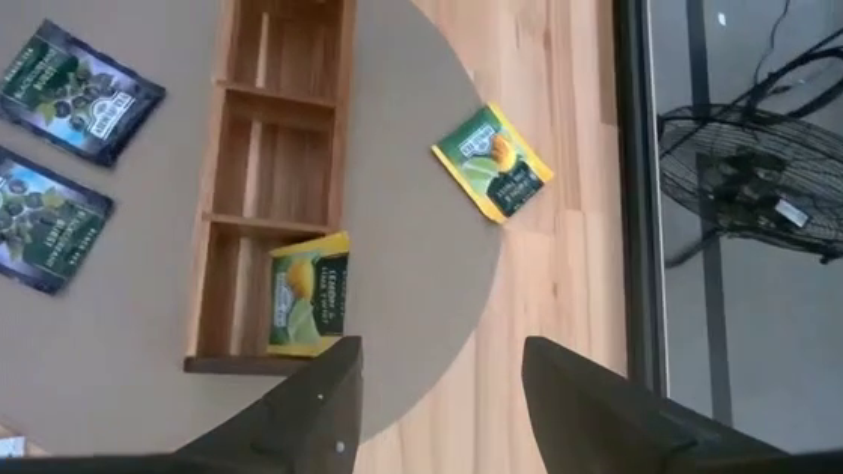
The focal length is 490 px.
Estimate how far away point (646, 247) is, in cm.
38.3
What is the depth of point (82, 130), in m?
0.289
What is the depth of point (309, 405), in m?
0.071
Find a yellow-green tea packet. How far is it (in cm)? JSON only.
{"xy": [485, 152], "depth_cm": 36.3}
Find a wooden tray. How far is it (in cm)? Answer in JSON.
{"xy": [271, 196], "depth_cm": 31.5}
